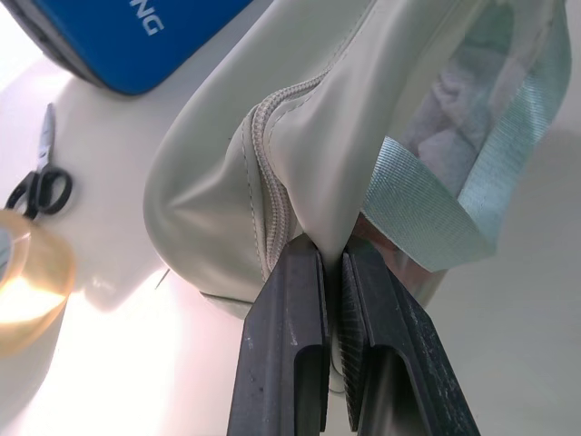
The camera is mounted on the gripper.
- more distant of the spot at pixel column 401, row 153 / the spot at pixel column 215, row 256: spot at pixel column 215, row 256
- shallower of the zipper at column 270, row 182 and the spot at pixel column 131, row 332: zipper at column 270, row 182
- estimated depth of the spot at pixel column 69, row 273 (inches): 10.9
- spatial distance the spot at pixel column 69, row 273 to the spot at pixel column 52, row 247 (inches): 1.0
